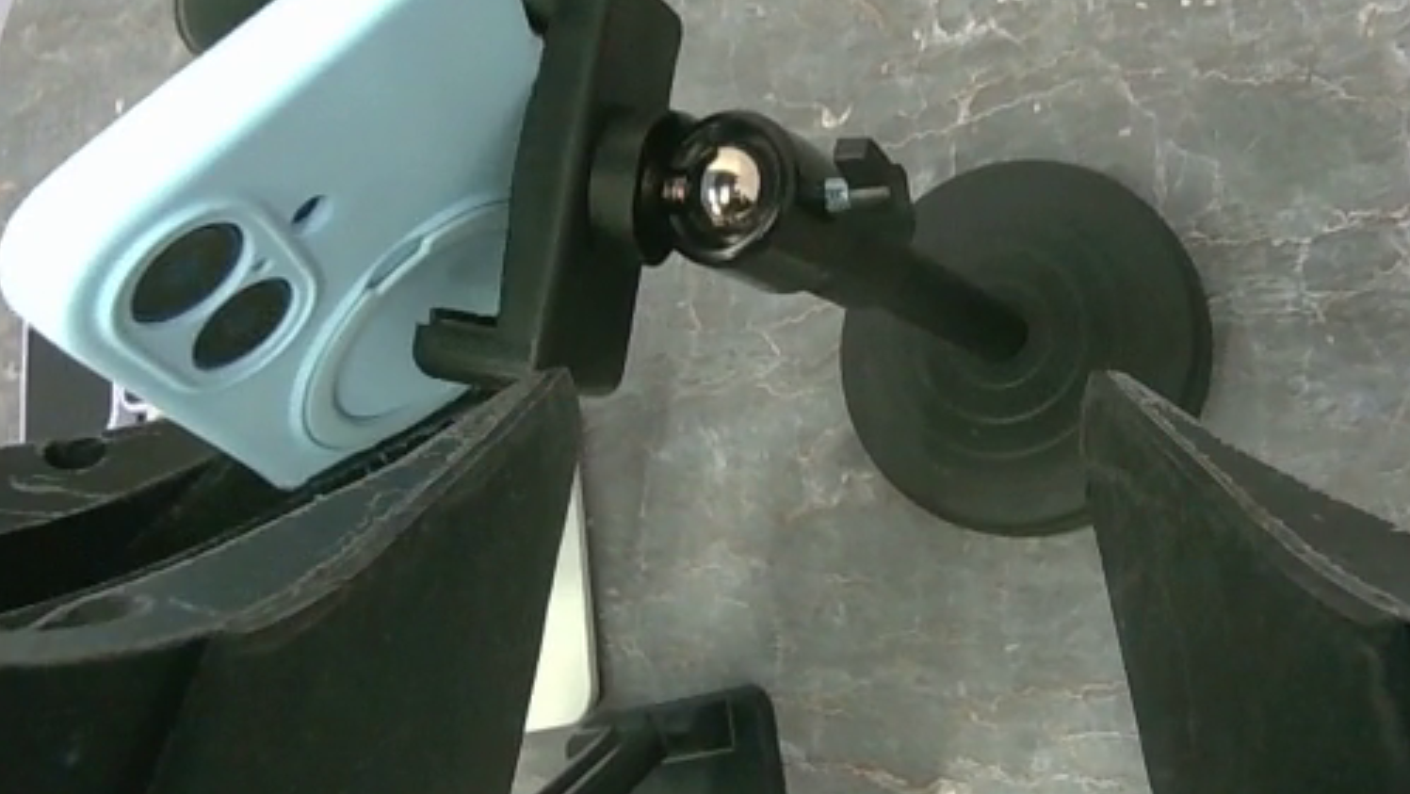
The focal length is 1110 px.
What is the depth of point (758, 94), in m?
0.403
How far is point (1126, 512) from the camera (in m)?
0.128
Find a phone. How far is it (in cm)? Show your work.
Pixel: (241, 255)
Edges: (116, 385), (536, 68)
Apparent span = sqrt((536 - 116)^2 + (385 - 68)^2) = 526 px
Physical span ≈ 7.2 cm
Depth = focal length * physical span / apparent span = 1110 * 7.2 / 526 = 15.2 cm
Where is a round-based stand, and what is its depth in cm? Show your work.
Pixel: (970, 433)
Edges: (885, 475), (1154, 212)
Apparent span = sqrt((1154 - 885)^2 + (475 - 212)^2) = 376 px
Physical span ≈ 11.0 cm
Depth = focal length * physical span / apparent span = 1110 * 11.0 / 376 = 32.5 cm
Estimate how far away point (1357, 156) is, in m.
0.307
